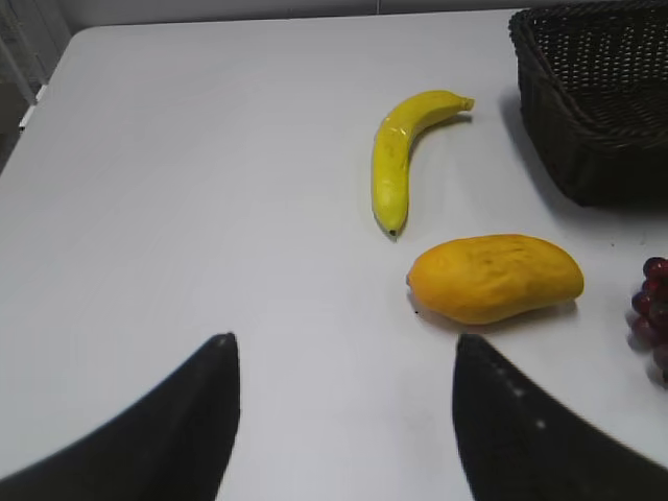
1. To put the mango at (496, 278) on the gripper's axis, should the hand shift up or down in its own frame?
down
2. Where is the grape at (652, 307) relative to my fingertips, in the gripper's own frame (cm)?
19.1 to the right, 8.3 down, 18.0 forward
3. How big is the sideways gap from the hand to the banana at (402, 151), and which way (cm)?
5.3 to the right
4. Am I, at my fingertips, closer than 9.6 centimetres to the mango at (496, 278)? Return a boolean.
false
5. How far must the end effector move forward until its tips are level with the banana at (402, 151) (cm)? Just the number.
32.3
